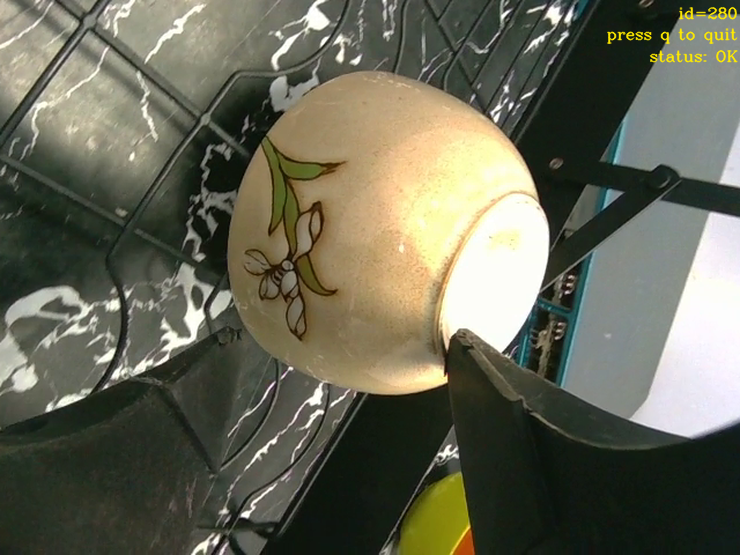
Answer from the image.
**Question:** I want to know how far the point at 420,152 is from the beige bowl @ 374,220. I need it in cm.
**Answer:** 2.2 cm

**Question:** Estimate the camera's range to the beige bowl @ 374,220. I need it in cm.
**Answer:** 12.6 cm

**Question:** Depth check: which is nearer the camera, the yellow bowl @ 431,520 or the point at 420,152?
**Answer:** the point at 420,152

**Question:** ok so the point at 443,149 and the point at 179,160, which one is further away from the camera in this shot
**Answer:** the point at 179,160

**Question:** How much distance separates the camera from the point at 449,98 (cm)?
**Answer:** 14.7 cm

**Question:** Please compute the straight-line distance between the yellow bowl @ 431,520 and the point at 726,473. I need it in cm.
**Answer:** 33.3 cm

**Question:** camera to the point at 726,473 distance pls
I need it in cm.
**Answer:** 4.2 cm

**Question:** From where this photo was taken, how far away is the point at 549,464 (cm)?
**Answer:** 7.2 cm

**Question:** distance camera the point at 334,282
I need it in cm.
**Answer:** 13.0 cm

